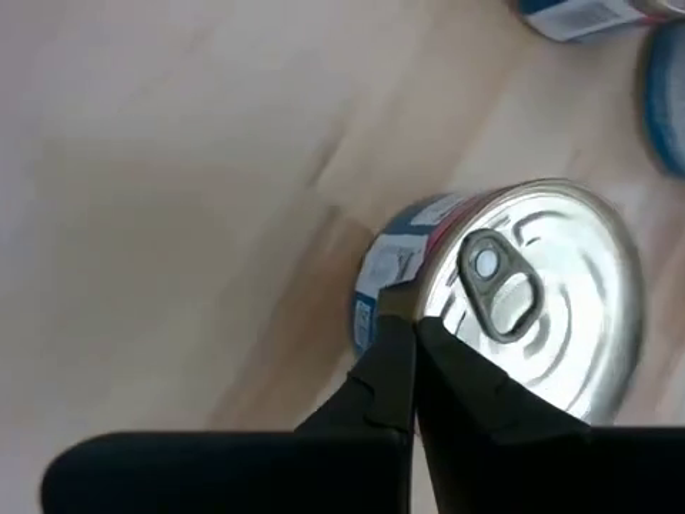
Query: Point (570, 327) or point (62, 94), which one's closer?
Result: point (62, 94)
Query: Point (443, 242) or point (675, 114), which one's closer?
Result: point (443, 242)
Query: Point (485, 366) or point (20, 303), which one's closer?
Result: point (485, 366)
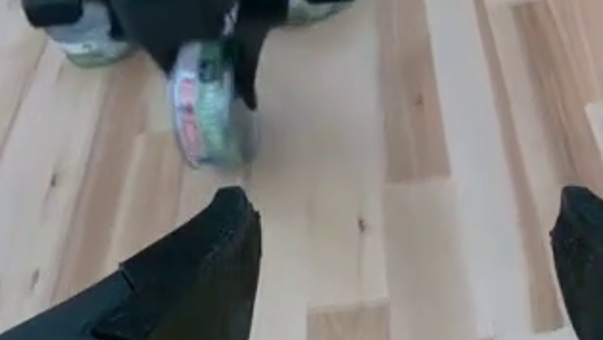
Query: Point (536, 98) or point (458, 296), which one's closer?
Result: point (458, 296)
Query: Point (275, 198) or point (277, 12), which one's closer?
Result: point (277, 12)
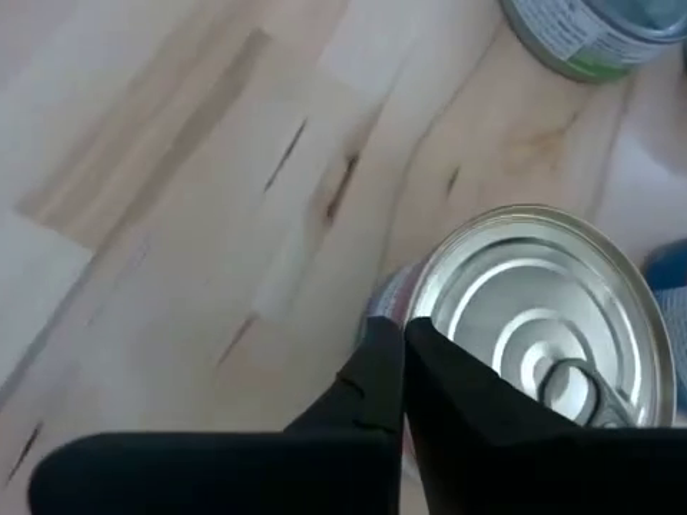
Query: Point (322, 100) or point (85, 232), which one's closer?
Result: point (85, 232)
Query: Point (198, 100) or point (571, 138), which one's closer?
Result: point (198, 100)
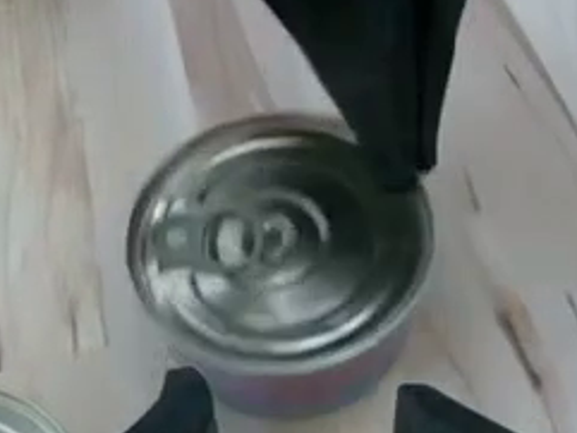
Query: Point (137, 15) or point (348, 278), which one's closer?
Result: point (348, 278)
